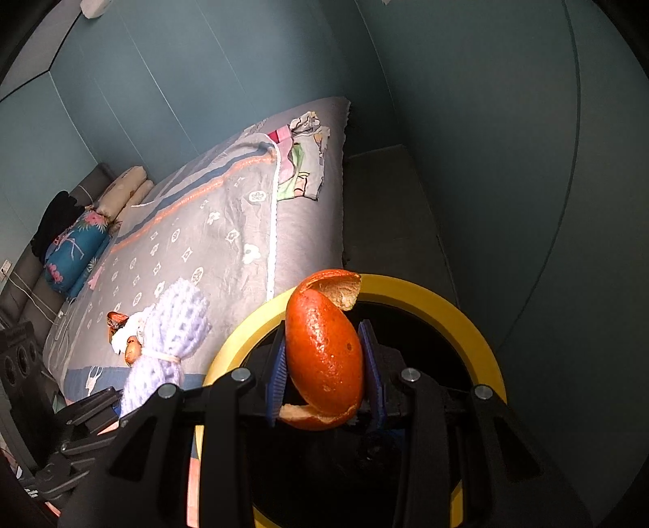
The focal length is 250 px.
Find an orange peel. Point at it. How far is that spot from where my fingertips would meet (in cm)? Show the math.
Where the fingertips would meet: at (328, 332), depth ~ 12.9 cm
Orange peel: at (324, 349), depth ~ 9.0 cm
Ahead = object depth - fingertip depth = 9.0 - 12.9 = -3.9 cm
Right of the fingertips ~ -0.2 cm
Down from the fingertips ~ -0.4 cm
Straight-line distance = sqrt(ahead**2 + right**2 + down**2) = sqrt((-3.9)**2 + (-0.2)**2 + (-0.4)**2) = 3.9 cm
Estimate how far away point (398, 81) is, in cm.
82.8
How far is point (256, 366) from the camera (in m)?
0.089
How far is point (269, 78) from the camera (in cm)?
122.5
